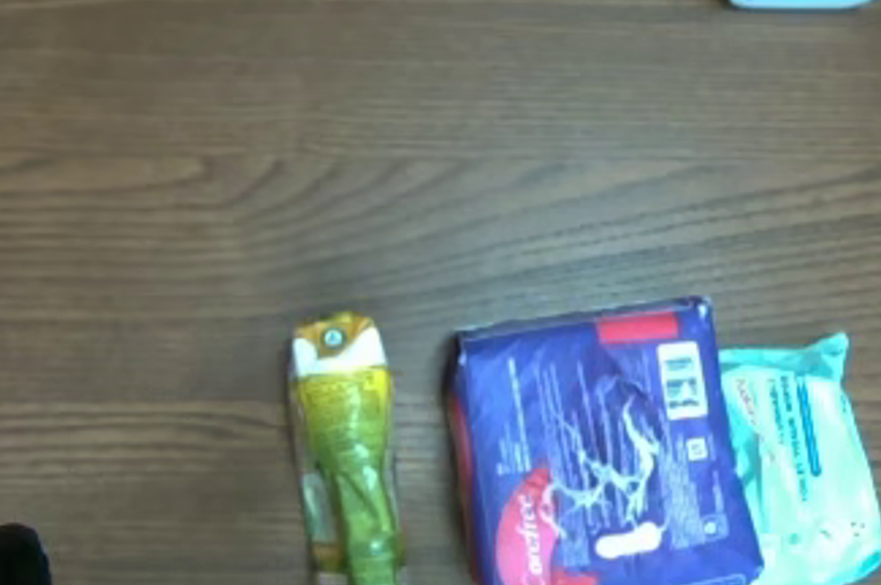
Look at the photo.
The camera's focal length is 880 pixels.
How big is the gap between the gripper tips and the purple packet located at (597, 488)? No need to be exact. Approx. 29 cm
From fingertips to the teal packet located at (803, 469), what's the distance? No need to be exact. Approx. 36 cm
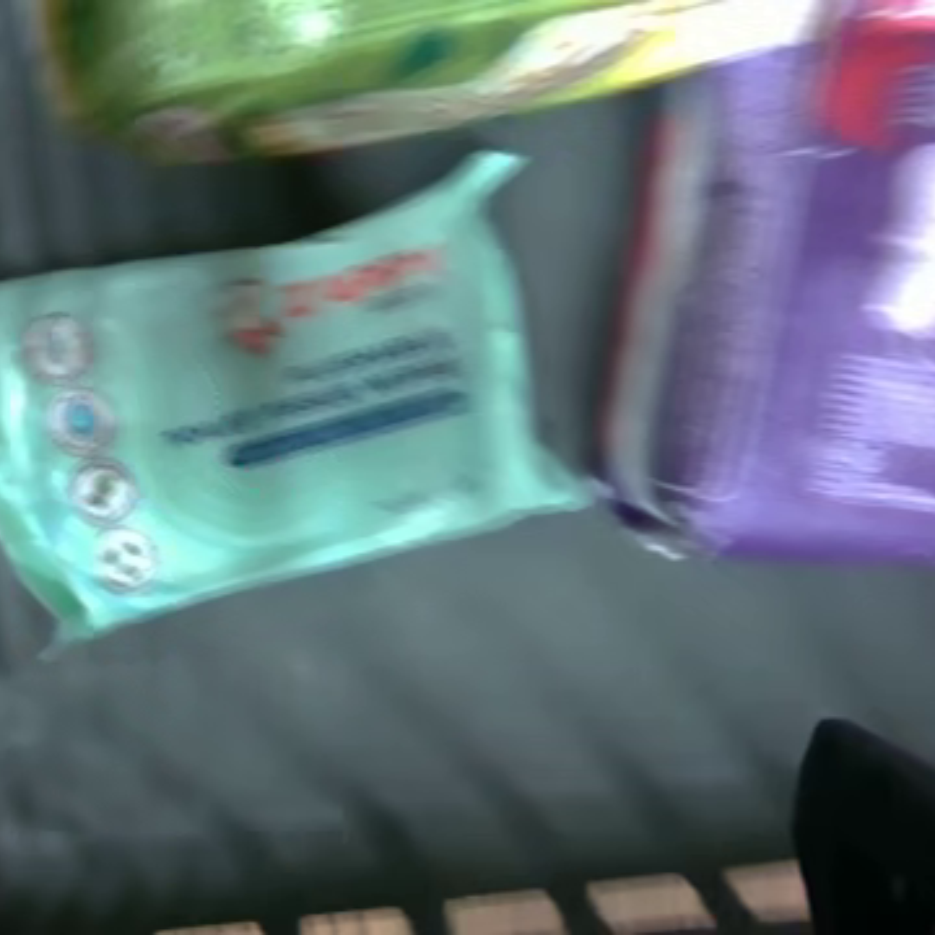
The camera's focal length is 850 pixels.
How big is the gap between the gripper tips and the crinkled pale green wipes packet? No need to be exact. Approx. 9 cm
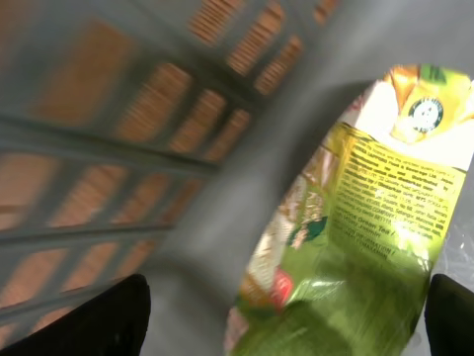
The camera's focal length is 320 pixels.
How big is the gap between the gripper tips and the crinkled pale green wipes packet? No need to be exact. Approx. 4 cm
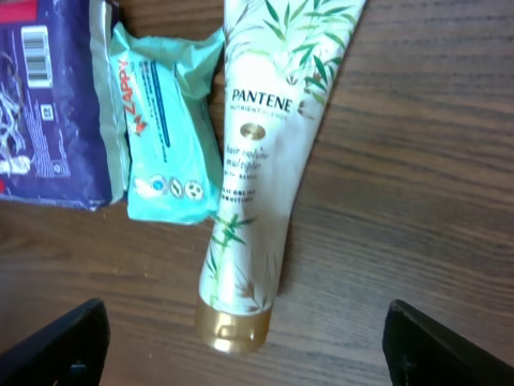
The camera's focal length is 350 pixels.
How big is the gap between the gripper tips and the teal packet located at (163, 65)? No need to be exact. Approx. 15 cm
